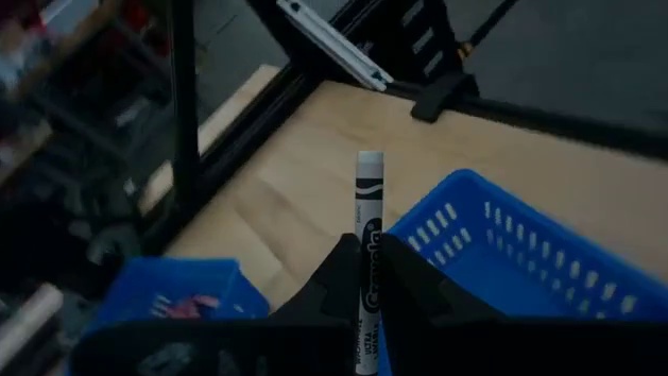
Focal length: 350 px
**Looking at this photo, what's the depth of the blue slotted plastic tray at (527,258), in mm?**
181mm

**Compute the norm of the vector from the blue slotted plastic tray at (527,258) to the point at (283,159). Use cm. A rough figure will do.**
27cm

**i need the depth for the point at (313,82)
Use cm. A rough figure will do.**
43cm

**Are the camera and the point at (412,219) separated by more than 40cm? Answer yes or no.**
No

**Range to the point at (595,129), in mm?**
217mm

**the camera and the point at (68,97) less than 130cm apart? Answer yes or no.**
No

